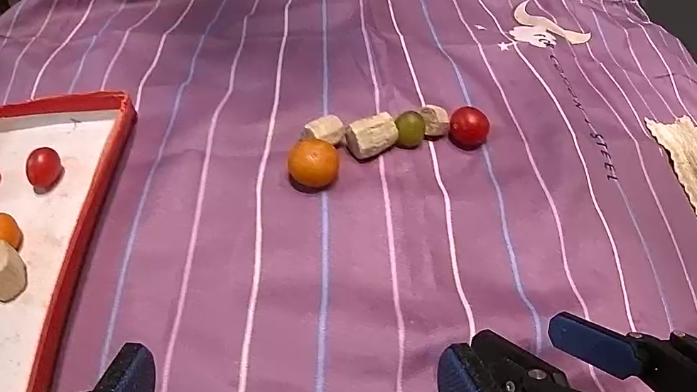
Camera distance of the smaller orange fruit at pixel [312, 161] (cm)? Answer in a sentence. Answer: It's roughly 28.8 cm from the lens.
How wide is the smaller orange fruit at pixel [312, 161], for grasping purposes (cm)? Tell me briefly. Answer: Around 3.4 cm, I'd say.
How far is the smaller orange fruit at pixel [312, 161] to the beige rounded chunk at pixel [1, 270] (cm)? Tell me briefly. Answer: About 22.5 cm.
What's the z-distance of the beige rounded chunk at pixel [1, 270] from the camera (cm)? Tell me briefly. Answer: Depth: 24.4 cm.
